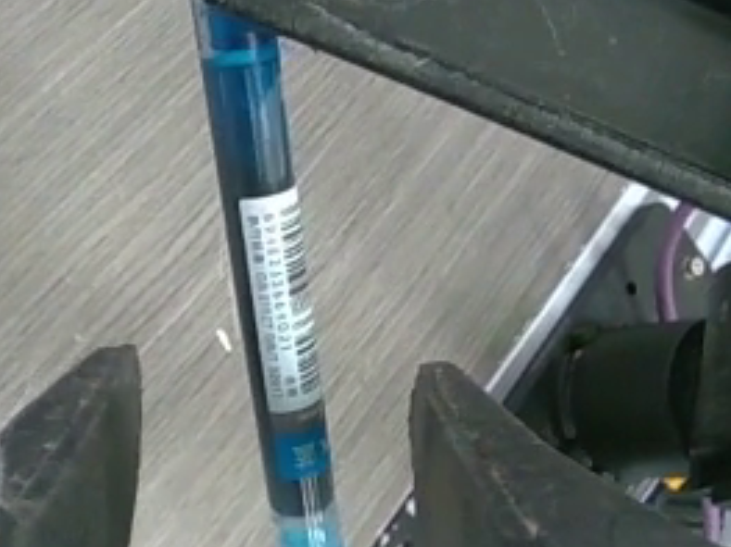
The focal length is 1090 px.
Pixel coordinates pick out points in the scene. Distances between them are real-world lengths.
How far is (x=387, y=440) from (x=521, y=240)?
11.1 centimetres

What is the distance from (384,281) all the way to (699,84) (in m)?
0.299

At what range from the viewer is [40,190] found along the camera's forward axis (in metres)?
0.346

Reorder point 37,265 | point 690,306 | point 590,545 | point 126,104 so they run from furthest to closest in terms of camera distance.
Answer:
point 690,306, point 126,104, point 37,265, point 590,545

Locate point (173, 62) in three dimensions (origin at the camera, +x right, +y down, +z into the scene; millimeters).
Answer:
(-68, -75, 381)

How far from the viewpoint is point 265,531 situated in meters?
0.381

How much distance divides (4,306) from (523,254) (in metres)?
0.227

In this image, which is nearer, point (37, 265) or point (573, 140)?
point (573, 140)

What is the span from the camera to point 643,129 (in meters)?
0.129

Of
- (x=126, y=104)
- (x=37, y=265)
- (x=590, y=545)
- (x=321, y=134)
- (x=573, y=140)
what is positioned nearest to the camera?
(x=590, y=545)

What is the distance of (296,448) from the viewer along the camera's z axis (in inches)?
5.69

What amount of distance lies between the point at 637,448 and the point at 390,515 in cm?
9.8

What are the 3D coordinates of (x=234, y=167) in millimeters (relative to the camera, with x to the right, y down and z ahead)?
(-16, -13, 128)

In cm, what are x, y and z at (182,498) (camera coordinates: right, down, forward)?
(-6.2, 7.5, 36.3)

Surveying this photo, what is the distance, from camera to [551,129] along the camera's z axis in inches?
4.93

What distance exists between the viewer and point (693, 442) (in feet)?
1.230

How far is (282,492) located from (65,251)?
222 mm

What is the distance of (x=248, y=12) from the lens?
0.116 meters

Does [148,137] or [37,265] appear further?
[148,137]

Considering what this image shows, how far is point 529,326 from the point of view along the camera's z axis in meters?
0.468

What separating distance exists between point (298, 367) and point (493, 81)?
44mm

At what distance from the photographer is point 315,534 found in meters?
0.150

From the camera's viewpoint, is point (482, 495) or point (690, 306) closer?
point (482, 495)
